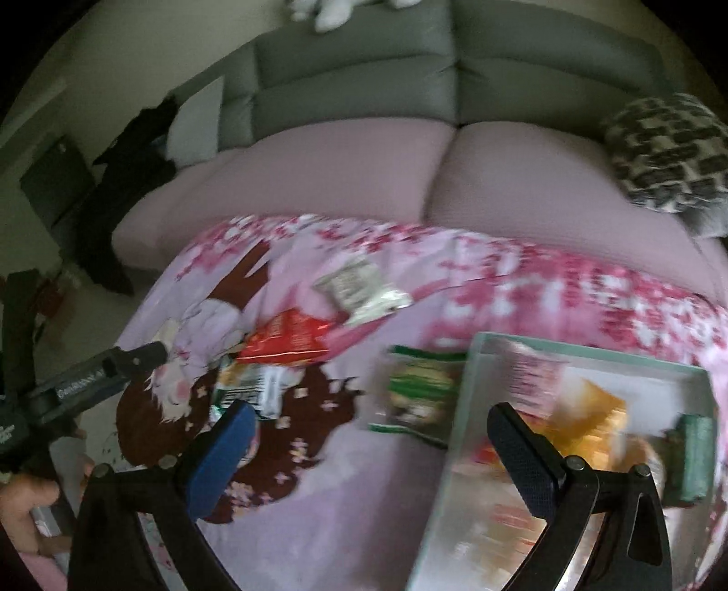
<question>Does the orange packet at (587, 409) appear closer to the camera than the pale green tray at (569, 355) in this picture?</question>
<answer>Yes.</answer>
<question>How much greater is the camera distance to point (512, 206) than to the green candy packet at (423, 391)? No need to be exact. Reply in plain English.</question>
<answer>14 centimetres behind.</answer>
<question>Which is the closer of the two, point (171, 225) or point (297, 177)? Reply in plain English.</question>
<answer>The closer one is point (297, 177).</answer>
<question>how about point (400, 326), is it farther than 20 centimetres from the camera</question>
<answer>Yes.</answer>
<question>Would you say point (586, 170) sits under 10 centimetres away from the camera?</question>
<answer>No.</answer>
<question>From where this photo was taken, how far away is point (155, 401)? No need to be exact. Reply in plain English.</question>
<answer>Approximately 25 centimetres.</answer>
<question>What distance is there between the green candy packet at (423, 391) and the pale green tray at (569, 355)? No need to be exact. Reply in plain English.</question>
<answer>That's roughly 13 centimetres.</answer>
